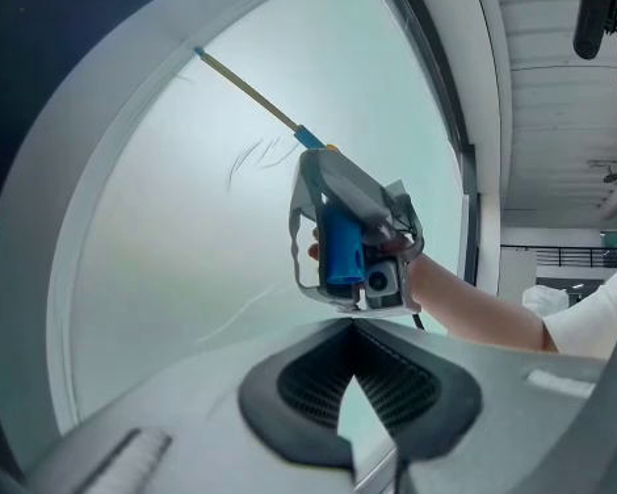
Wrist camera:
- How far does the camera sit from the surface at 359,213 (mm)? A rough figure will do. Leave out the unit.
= 147
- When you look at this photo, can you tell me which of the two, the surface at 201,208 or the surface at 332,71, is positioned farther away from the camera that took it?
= surface at 332,71
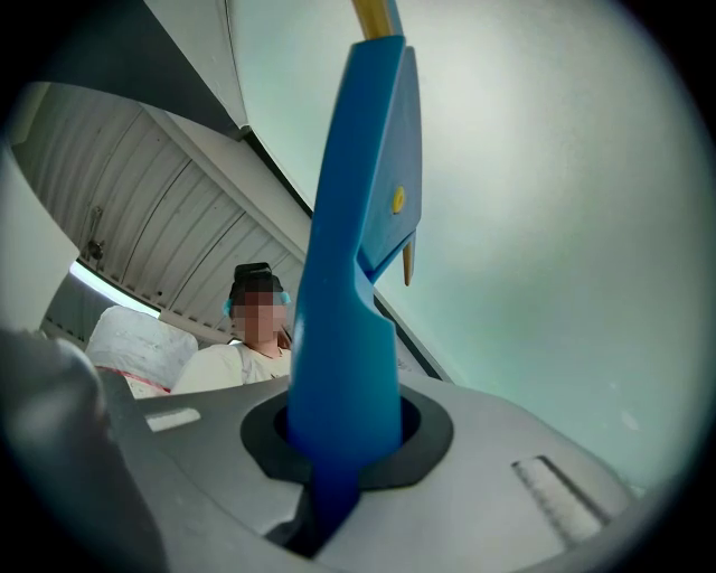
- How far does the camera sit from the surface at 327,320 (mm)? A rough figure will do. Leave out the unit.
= 60
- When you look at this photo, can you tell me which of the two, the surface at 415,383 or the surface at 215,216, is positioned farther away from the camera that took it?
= surface at 215,216
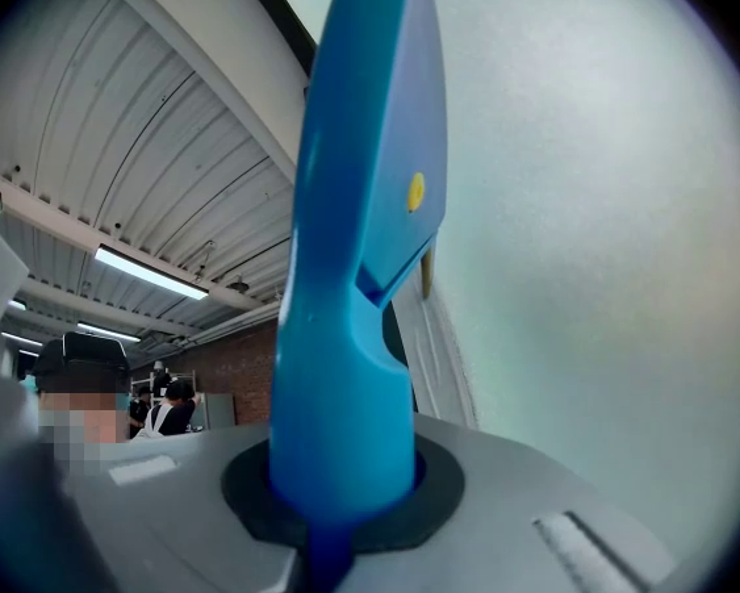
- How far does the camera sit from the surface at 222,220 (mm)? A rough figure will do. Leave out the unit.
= 1384
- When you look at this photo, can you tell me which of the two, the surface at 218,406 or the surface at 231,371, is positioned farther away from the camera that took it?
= surface at 231,371
